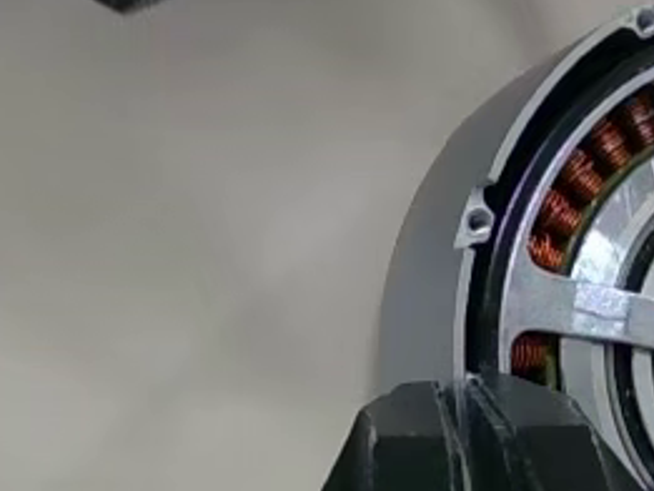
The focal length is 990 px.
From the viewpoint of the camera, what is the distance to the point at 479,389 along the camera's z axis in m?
0.098

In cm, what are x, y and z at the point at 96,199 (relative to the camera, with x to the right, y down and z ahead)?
(-3.4, -0.7, 14.6)

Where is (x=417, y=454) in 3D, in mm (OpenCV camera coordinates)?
(7, 17, 77)

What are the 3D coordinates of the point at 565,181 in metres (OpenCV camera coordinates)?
(0.034, -0.009, 0.140)

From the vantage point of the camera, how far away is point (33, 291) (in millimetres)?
140

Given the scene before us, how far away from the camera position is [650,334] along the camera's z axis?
126mm

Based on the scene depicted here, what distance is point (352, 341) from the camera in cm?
15.0

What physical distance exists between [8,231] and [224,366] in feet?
0.119

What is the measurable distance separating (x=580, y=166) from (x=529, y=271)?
0.021 metres

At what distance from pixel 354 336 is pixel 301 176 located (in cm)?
2.6

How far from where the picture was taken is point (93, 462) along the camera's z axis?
136mm

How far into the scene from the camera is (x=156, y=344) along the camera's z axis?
0.142 metres

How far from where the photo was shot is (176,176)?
0.492 feet

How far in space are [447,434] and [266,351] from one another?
0.223 feet

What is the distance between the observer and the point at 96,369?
139 millimetres

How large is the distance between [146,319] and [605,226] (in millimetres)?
67

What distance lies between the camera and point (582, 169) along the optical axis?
0.139m
